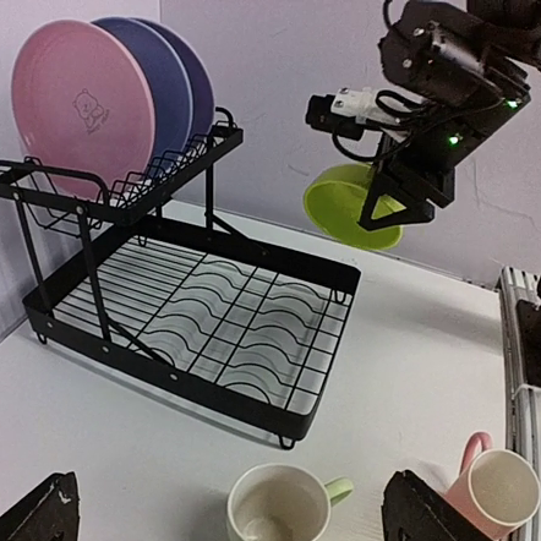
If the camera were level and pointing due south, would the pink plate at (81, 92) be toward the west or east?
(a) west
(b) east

(b)

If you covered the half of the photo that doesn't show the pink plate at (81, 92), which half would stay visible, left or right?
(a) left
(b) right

(a)

